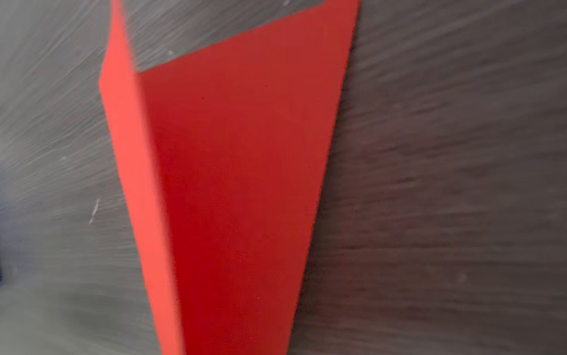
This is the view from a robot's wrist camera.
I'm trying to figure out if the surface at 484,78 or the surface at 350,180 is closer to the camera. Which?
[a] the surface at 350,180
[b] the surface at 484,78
[b]
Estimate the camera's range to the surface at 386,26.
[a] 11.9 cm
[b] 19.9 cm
[a]
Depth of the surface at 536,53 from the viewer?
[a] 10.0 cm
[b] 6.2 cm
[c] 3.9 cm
[a]
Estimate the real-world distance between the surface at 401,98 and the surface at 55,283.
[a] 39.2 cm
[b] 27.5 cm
[b]
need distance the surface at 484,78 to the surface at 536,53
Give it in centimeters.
1.0 cm
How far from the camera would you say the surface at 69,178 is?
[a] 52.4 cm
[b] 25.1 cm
[b]
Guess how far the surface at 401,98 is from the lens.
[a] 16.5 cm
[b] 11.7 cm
[b]
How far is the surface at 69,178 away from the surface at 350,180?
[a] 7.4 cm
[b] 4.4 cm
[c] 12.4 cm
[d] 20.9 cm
[d]
